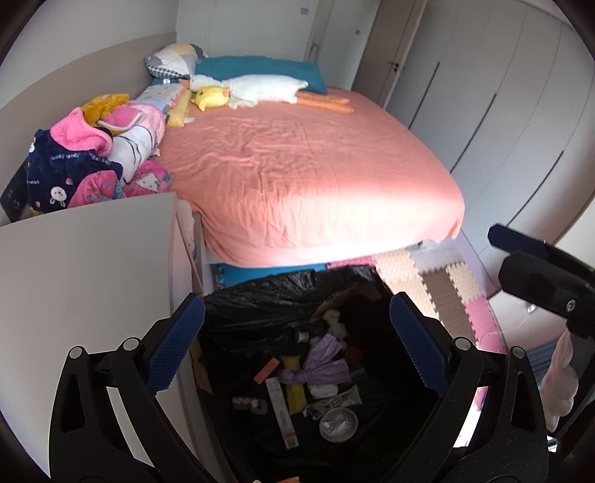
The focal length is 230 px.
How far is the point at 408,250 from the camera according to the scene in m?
1.360

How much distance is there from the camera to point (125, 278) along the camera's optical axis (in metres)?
0.200

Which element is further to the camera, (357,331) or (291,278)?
(357,331)

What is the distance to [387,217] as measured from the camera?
3.173 ft

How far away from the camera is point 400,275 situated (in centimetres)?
121.3

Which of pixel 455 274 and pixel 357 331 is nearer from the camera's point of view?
pixel 357 331

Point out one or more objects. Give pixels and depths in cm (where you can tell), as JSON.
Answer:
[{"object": "trash bin", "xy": [260, 297], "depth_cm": 33.6}, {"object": "white cabinet", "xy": [86, 268]}, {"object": "pink bed", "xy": [298, 167], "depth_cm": 88.5}, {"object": "foam mat", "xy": [439, 282], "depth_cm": 123.6}, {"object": "foil cup", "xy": [338, 424], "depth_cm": 35.2}, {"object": "purple bag", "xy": [324, 364], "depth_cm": 41.2}]

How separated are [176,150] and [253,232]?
475 mm

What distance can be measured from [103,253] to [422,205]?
3.855 feet

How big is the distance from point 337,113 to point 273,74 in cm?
55.7

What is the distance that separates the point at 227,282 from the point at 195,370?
82.9 centimetres

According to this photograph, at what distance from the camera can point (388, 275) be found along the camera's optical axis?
1.196 meters

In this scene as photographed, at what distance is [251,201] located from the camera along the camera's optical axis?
2.457 feet

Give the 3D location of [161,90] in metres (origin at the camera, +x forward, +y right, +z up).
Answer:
(1.001, -0.834, 0.890)

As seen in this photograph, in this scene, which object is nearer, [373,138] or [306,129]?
[306,129]

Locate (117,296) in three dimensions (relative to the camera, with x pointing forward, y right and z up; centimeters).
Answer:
(18.6, -19.7, -6.6)

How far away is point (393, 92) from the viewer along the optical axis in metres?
2.123

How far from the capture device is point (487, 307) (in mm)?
1181
